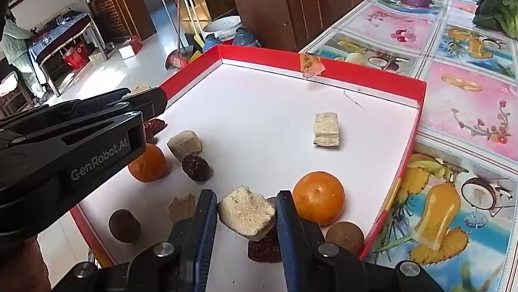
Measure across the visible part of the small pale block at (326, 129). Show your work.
Physical size ≈ 2.5 cm
Edge pixels: (326, 112), (326, 146)
Apparent size = 146 - 112 = 34 px
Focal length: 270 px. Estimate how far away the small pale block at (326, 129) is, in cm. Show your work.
Depth = focal length * physical size / apparent size = 270 * 2.5 / 34 = 19.9 cm
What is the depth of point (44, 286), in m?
0.09
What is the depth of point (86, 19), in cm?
293.9
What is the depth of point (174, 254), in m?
0.08
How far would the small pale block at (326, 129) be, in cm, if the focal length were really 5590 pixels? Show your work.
Depth = focal length * physical size / apparent size = 5590 * 2.5 / 34 = 411.0 cm
